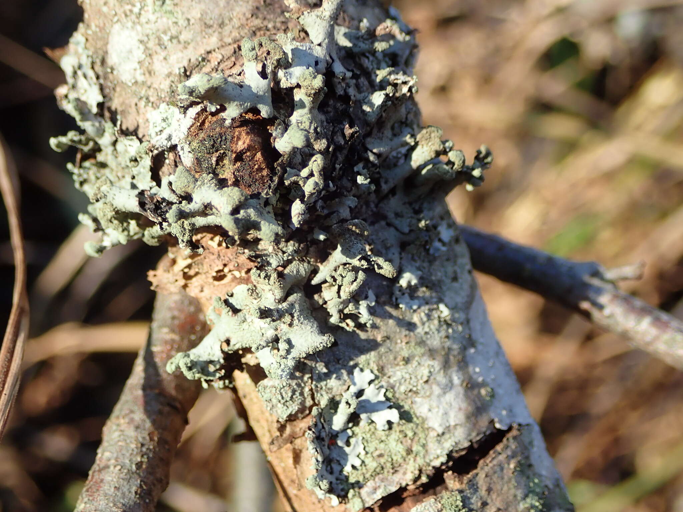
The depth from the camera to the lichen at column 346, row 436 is 6.2 centimetres.
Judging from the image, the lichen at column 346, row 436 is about 1.1 centimetres long.
